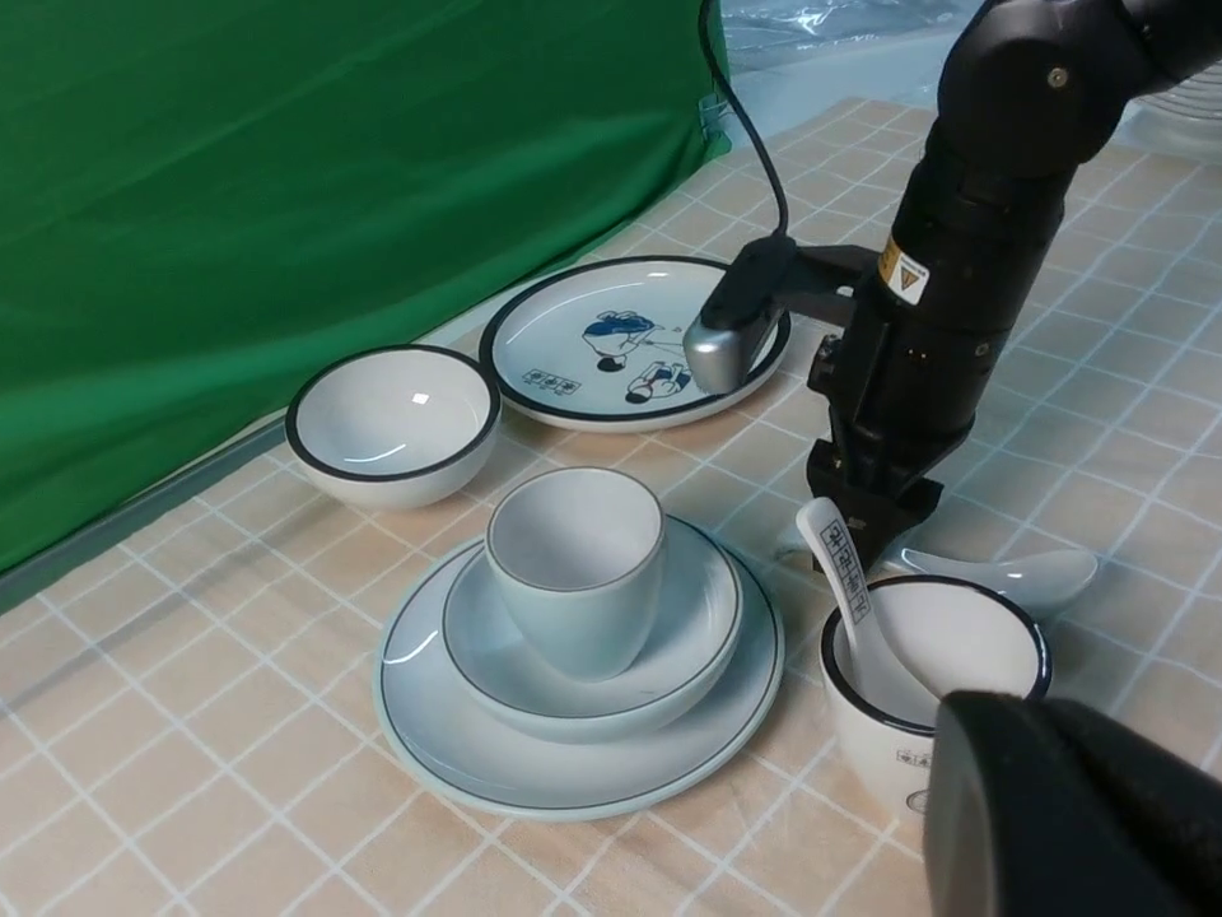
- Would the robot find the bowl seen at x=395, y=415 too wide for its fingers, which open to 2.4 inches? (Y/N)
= Y.
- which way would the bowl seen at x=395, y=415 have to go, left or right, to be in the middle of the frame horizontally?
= right
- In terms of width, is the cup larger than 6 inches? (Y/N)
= N.
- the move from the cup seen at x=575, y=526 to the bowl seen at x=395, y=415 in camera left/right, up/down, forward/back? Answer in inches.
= 4.1 to the left, then 2.2 up, then 5.9 forward
